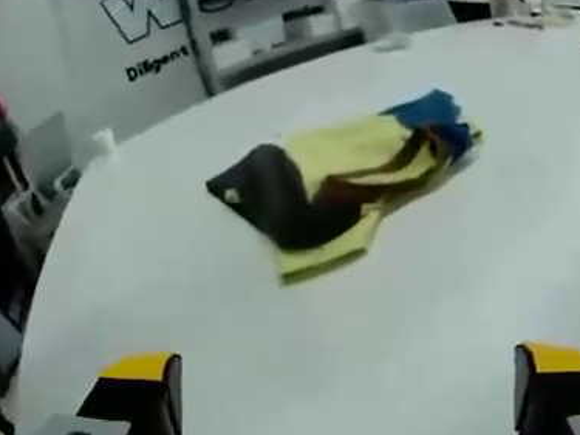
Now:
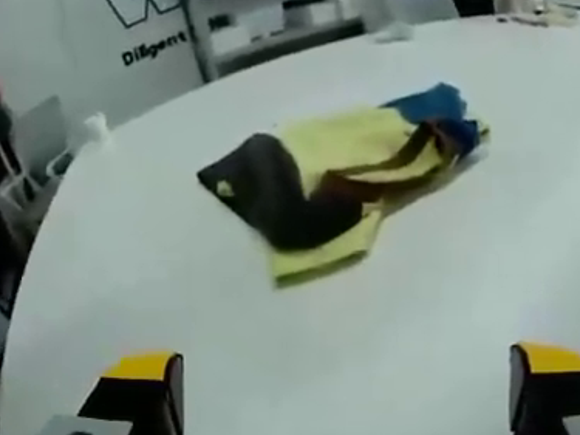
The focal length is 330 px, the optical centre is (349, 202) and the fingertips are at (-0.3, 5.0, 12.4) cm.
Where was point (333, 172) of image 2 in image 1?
[333, 177]
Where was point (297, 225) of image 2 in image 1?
[299, 226]
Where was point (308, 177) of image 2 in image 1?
[310, 182]
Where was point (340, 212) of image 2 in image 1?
[340, 213]
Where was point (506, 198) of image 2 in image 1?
[499, 196]
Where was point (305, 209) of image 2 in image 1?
[307, 212]
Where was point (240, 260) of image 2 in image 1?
[246, 263]
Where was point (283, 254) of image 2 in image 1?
[288, 254]
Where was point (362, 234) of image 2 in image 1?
[361, 233]
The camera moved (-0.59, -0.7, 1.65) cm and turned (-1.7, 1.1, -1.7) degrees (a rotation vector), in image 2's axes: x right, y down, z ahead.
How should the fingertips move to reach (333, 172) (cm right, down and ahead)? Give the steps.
Match in image 1: (333, 177)
Lens distortion: small
Corrected for the turn = (333, 177) rotated by (1.7, -1.1, 1.7) degrees = (327, 167)
Shift in x = 327 - 333 = -6 px, too small to triangulate
Depth ≈ 29.3 cm
Right of the camera = (x - centre x) × depth / focal length = (333 - 349) × 29.3 / 330 = -1.4 cm
Down from the camera = (y - centre y) × depth / focal length = (172 - 202) × 29.3 / 330 = -2.7 cm
From the fingertips = (right, down, depth) - fingertips = (-1.4, -2.7, 29.3) - (-0.3, 5.0, 12.4) = (-1.1, -7.7, 16.9) cm
Is that point where the fingertips would close? no
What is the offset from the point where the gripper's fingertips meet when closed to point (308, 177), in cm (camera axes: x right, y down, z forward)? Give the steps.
Match in image 1: (310, 182)
Lens distortion: small
Corrected for the turn = (310, 182) rotated by (1.7, -1.1, 1.7) degrees = (304, 171)
Shift in y = 171 - 177 = -6 px, too small to triangulate
Depth ≈ 30.4 cm
Right of the camera = (x - centre x) × depth / focal length = (308 - 349) × 30.4 / 330 = -3.8 cm
Down from the camera = (y - centre y) × depth / focal length = (177 - 202) × 30.4 / 330 = -2.3 cm
From the fingertips = (right, down, depth) - fingertips = (-3.8, -2.3, 30.4) - (-0.3, 5.0, 12.4) = (-3.5, -7.3, 18.0) cm
Is that point where the fingertips would close? no
